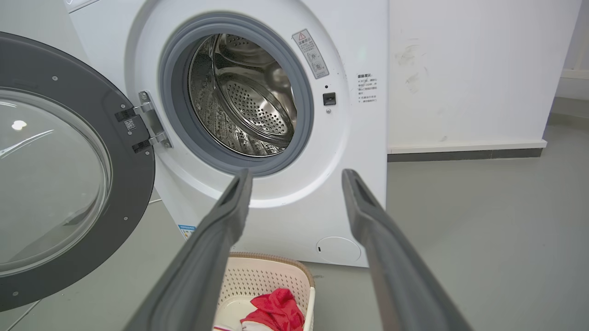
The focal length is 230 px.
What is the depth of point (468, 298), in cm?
51.4
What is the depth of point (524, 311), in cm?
46.3
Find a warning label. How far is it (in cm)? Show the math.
Location: (311, 53)
Endpoints: (299, 32), (324, 76)
Size in pixels = √((324 - 299)² + (76 - 32)²) = 51 px
True size ≈ 8.2 cm
Distance = focal length × true size / size in pixels = 230 × 8.2 / 51 = 37.0 cm
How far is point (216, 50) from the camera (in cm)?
76.8
